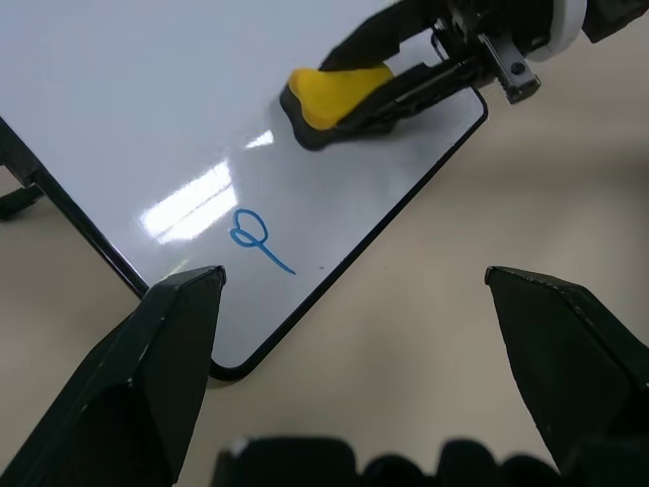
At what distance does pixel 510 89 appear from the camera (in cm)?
18.3

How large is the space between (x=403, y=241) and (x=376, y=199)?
3.1 centimetres

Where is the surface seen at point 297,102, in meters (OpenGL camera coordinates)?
(-0.013, 0.071, -0.198)

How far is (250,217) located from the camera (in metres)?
0.184

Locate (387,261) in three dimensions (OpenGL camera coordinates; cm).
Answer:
(3.6, -0.9, -22.8)

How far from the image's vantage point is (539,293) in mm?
80

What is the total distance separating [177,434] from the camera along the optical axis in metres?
0.070

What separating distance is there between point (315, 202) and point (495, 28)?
116 mm

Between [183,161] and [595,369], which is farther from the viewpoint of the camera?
[183,161]

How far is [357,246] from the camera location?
8.30 inches

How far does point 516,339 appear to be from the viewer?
8.9cm

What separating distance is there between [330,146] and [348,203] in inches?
1.32

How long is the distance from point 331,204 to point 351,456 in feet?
0.541

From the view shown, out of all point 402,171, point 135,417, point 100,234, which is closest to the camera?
point 135,417

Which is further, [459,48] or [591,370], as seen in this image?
[459,48]

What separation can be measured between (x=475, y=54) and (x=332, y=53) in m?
0.070

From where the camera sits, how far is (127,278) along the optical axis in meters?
0.150

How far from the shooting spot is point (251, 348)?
0.169 meters

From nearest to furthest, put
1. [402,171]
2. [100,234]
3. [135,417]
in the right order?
[135,417] < [100,234] < [402,171]

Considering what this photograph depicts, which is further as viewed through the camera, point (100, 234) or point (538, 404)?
point (100, 234)

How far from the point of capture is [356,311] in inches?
8.13

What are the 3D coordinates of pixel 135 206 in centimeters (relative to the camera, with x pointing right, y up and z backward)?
(-7.4, 1.6, -15.8)
